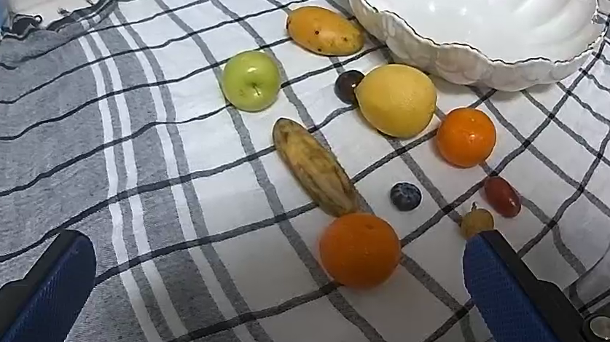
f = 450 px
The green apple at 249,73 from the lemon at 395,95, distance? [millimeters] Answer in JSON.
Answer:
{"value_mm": 113}
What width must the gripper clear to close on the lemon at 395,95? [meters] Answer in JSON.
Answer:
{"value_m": 0.060}
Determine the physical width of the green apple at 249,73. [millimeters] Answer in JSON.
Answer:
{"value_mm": 46}
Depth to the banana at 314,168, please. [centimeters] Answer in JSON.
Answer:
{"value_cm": 29.8}
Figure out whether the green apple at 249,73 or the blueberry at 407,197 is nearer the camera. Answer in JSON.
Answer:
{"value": "blueberry"}
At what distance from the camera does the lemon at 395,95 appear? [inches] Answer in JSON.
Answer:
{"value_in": 12.6}
